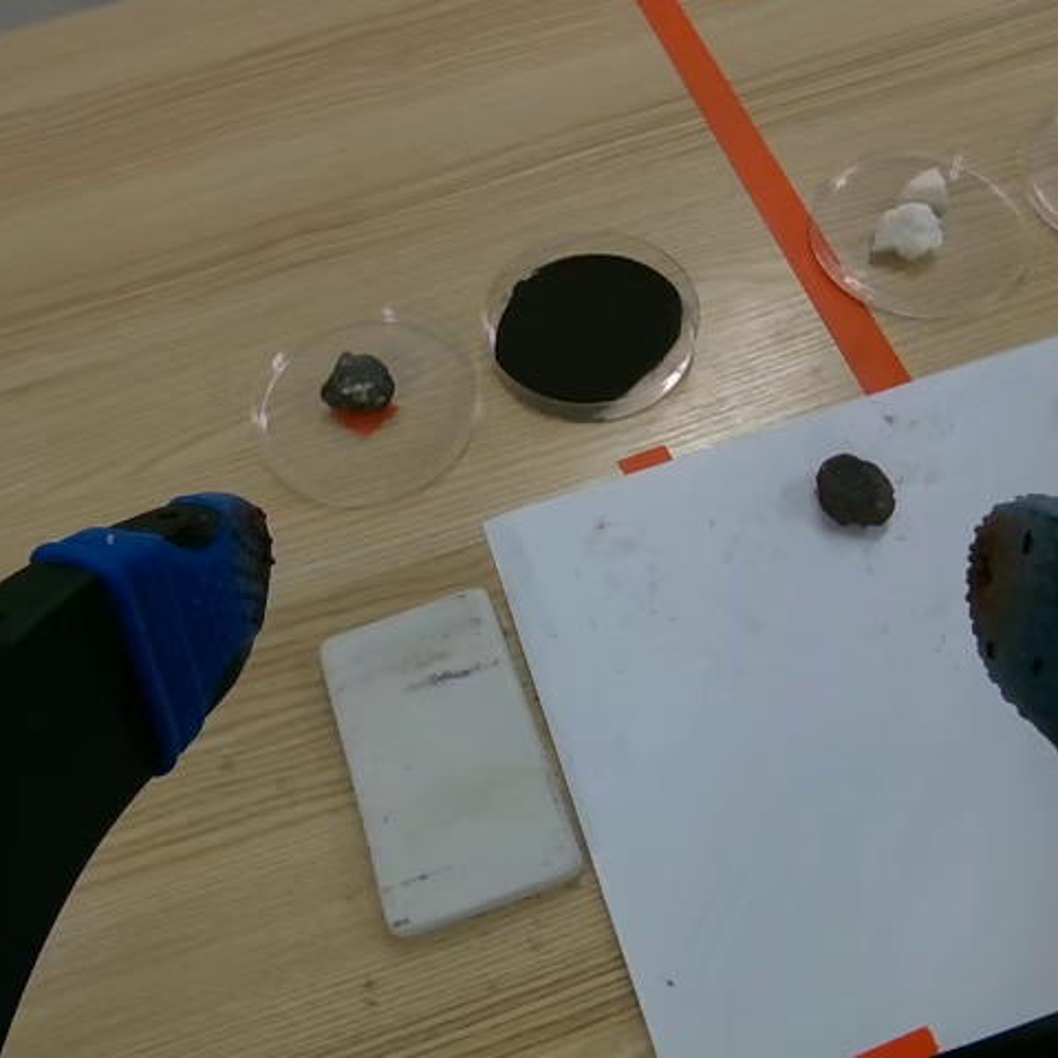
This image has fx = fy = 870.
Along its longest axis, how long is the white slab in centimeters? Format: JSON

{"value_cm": 10.2}

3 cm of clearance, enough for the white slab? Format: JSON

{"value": false}

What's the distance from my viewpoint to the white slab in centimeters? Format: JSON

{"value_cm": 28.5}

